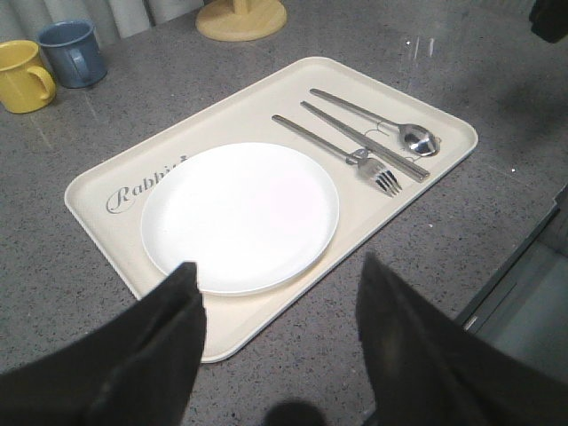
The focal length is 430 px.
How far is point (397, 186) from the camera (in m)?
0.43
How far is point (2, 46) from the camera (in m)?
0.56
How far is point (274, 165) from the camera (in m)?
0.46
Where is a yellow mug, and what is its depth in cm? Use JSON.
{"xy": [27, 83], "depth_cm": 55.0}
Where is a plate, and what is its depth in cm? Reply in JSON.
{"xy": [247, 210], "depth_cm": 42.0}
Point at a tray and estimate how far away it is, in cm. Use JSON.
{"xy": [105, 199], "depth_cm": 45.0}
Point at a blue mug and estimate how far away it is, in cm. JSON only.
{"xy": [67, 42], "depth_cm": 55.9}
